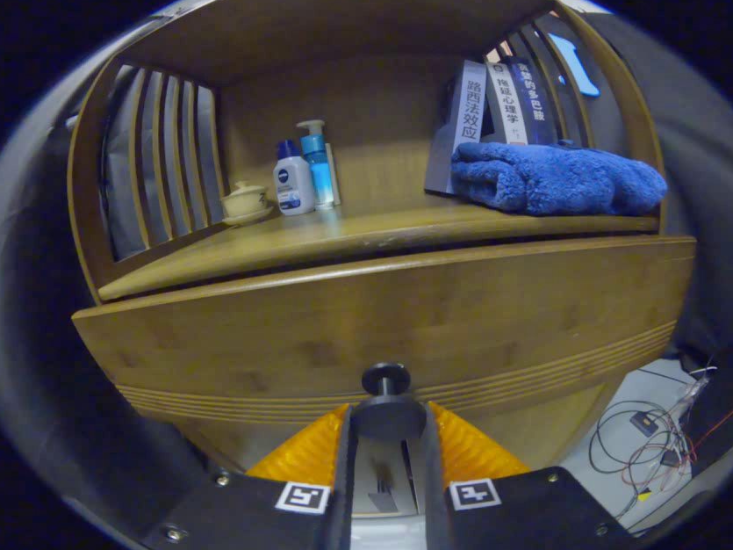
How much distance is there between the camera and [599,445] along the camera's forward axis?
484 mm

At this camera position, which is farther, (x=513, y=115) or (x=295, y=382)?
(x=513, y=115)

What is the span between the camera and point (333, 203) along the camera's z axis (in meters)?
0.45

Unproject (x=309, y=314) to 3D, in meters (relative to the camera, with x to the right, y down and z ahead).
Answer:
(-0.029, 0.022, 0.142)

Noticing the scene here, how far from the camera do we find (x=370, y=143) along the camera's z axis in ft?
1.53

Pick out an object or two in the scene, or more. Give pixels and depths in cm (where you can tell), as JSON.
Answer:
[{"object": "pale floor", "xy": [657, 388]}, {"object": "books", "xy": [497, 106], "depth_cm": 29.7}, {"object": "blue towel", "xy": [554, 179], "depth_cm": 15.0}, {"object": "taller blue pump bottle", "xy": [317, 163], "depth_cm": 41.5}, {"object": "table", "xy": [348, 239], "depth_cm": 17.1}, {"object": "small cream lidded cup", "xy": [246, 200], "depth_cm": 41.0}]

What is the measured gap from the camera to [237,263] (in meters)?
0.18

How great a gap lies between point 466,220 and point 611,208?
12.6 centimetres

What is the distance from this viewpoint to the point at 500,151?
0.590 ft

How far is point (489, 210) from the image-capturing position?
210 mm

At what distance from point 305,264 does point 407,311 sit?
0.07 metres

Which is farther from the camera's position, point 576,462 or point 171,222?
point 576,462

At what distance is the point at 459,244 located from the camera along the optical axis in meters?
0.17

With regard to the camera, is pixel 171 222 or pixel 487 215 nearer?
pixel 487 215

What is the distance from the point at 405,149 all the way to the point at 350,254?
39.4 cm

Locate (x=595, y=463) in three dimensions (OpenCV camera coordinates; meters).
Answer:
(0.649, 0.601, 0.433)

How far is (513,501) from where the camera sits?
0.04 meters

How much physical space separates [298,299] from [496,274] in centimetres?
10.0
